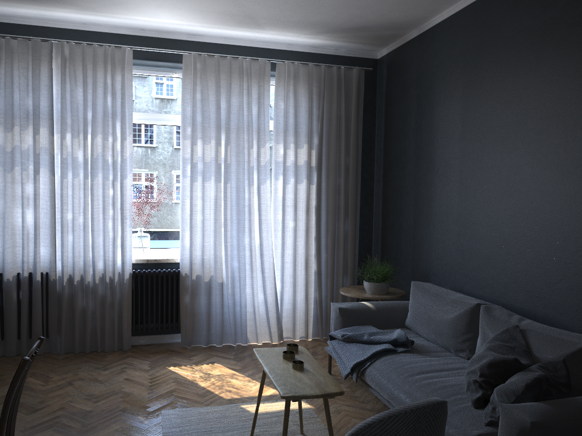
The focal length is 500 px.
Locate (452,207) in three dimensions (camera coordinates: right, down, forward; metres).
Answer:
(1.30, -0.15, 4.04)

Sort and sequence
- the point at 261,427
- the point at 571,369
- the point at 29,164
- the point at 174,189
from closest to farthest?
1. the point at 571,369
2. the point at 261,427
3. the point at 29,164
4. the point at 174,189

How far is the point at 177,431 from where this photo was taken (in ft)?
10.2

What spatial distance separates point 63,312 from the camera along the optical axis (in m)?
4.50

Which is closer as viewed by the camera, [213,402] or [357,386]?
[213,402]

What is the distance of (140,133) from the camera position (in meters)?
4.99

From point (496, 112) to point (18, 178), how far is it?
155 inches

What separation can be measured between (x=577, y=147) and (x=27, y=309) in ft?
14.6

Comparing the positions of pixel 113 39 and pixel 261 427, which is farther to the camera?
pixel 113 39

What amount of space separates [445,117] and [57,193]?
341cm

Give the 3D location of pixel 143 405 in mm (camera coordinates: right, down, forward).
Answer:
(-1020, 1239, 3484)

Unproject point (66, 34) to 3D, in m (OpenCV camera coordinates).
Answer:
(-2.03, -1.74, 4.57)

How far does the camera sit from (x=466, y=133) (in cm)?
387

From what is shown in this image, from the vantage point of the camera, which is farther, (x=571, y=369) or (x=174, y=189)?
(x=174, y=189)

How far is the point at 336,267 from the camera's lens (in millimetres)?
5203

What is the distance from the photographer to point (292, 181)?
16.5ft

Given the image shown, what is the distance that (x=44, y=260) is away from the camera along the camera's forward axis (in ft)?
14.8

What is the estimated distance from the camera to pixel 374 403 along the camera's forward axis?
3575 mm

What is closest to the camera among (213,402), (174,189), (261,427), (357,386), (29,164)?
(261,427)

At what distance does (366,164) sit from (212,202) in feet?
5.69

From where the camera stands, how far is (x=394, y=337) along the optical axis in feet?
11.4

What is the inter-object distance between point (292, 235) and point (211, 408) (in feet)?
6.80

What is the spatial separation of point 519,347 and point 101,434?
2.47 meters
